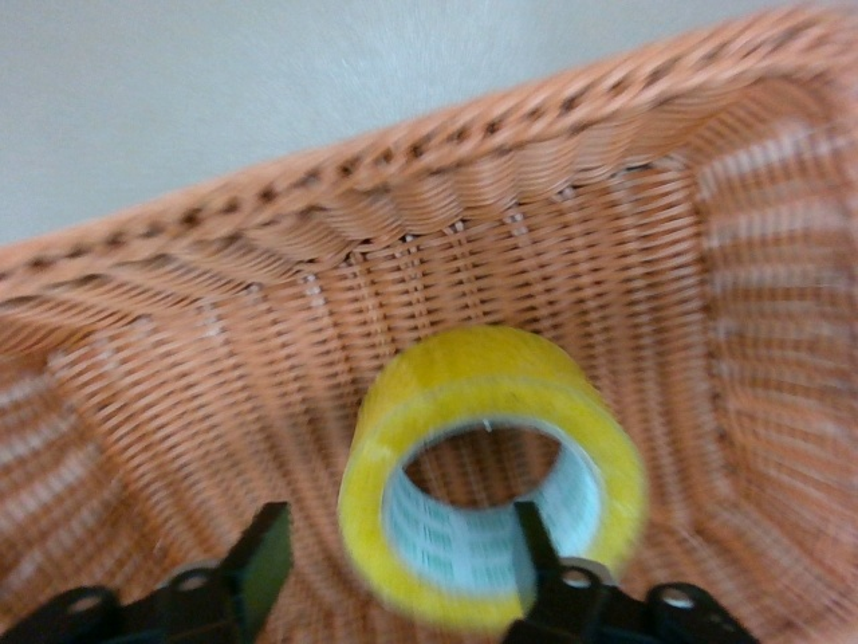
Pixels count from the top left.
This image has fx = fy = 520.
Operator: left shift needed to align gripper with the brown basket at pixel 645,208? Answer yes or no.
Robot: No.
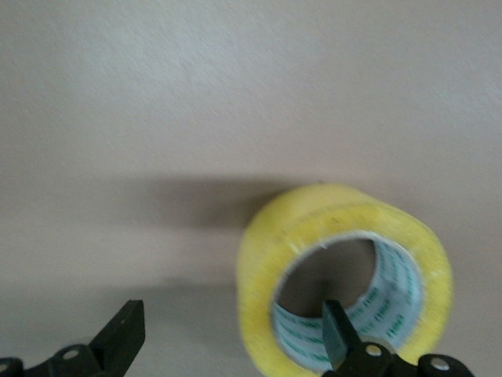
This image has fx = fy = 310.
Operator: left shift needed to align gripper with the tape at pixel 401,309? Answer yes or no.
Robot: No.
